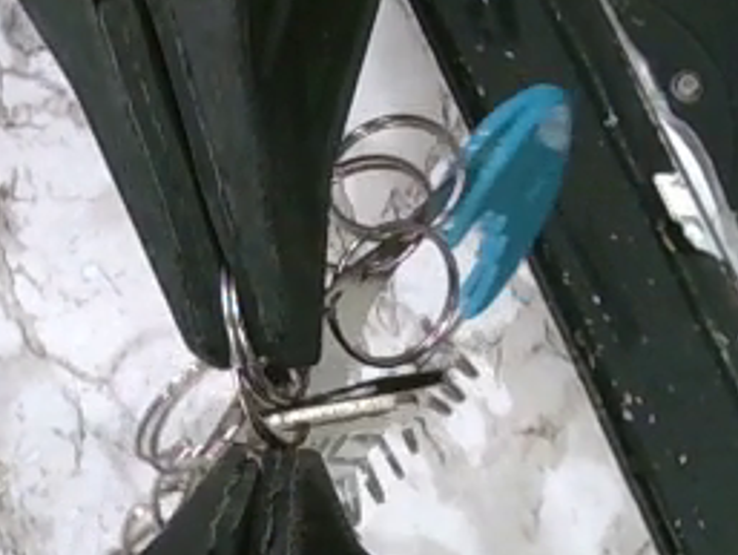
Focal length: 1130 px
distance camera pixel x=466, y=475
Approximately 43.1 cm
Estimate the extra distance from the camera to pixel x=12, y=47 compared with pixel x=222, y=335.
Approximately 33.4 cm
How far does pixel x=84, y=464 lie from the point of view of this shot?
Approximately 44.4 cm
What depth does the camera see pixel x=24, y=306 at?
Approximately 45.9 cm
please estimate depth for pixel x=231, y=15
Approximately 12.9 cm
Say how far pixel x=222, y=335 is from pixel x=84, y=464.
Approximately 31.8 cm
